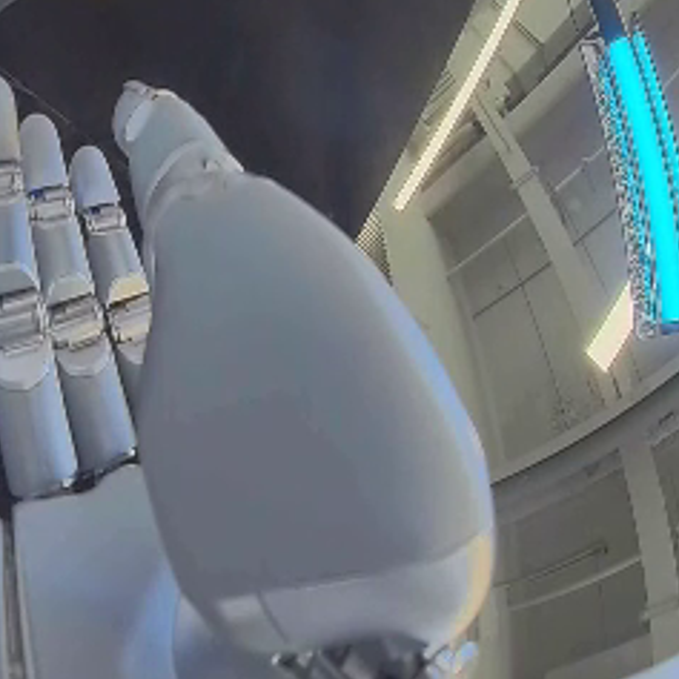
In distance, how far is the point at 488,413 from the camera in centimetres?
253.5

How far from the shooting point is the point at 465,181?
3076 millimetres

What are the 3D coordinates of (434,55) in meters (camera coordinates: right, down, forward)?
(0.332, -0.664, 1.063)

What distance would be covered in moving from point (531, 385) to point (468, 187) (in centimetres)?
137.2

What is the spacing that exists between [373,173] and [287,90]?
38.9 cm

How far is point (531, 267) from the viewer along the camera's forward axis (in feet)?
8.369

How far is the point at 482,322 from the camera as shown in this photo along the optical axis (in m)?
2.763

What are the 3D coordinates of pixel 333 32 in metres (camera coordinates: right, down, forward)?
(0.019, -0.619, 0.869)

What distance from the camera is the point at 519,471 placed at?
184.4 cm

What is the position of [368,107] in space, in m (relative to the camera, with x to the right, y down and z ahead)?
(0.105, -0.526, 1.049)

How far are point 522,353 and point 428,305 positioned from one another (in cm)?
74.1

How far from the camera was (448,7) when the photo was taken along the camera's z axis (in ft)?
3.254

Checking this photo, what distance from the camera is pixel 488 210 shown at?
2.870 metres

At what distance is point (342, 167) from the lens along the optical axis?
1.127 meters

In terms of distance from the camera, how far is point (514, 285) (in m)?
2.630

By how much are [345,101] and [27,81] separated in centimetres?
83.2
